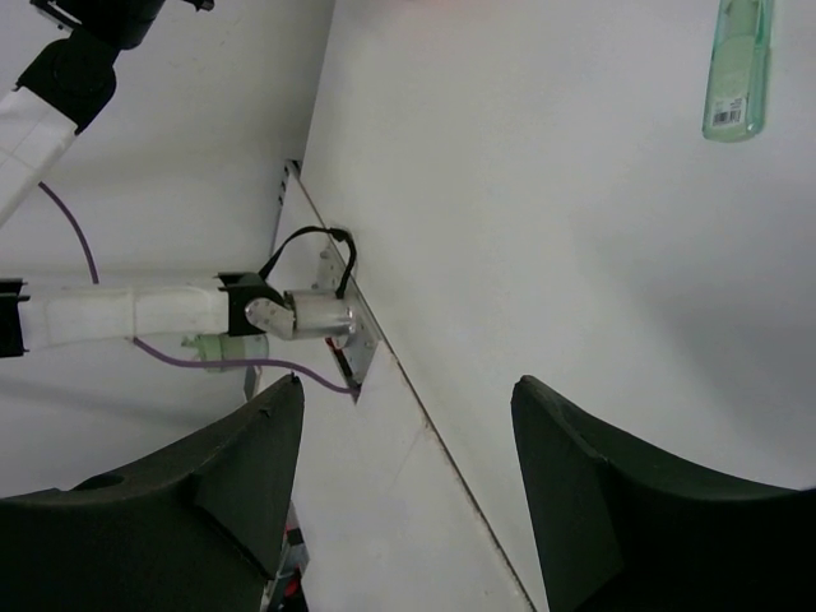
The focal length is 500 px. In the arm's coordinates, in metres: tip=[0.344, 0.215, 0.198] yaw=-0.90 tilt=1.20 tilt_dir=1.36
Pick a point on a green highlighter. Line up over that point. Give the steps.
Green highlighter: at (737, 79)
Going straight down, the gripper lands at: (753, 340)
Gap right in the picture: about -0.006 m
Gap up in the picture: about 0.132 m
Picture right, in the arm's axes = (cos(yaw), sin(yaw)) = (cos(-0.90), sin(-0.90)) = (0.622, -0.783)
Picture up, in the arm's axes = (-sin(yaw), cos(yaw)) = (0.783, 0.622)
Move = gap right * picture right + gap up * picture up = -0.006 * (0.622, -0.783) + 0.132 * (0.783, 0.622) = (0.100, 0.087) m
Goal = tip + move = (0.344, 0.215) + (0.100, 0.087) = (0.444, 0.302) m
Length of the move = sqrt(0.100^2 + 0.087^2) = 0.133 m
Already lined up (within 0.02 m)? 0.133 >= 0.02, so no
